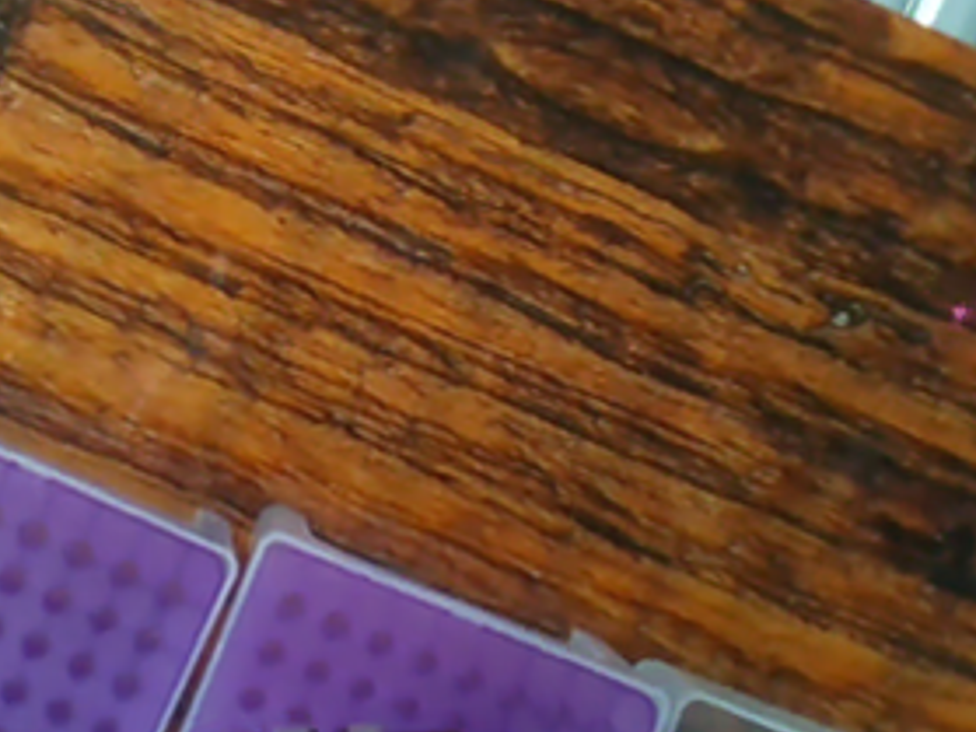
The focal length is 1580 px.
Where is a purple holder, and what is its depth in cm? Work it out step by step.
Pixel: (351, 649)
Edge pixels: (224, 635), (660, 695)
Span in the image = sqrt((660 - 224)**2 + (695 - 635)**2) = 440 px
True span ~ 8.1 cm
Depth = focal length * true span / span in the image = 1580 * 8.1 / 440 = 29.1 cm
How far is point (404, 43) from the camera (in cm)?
32.9
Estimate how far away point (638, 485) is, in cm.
33.4
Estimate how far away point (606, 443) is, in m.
0.33
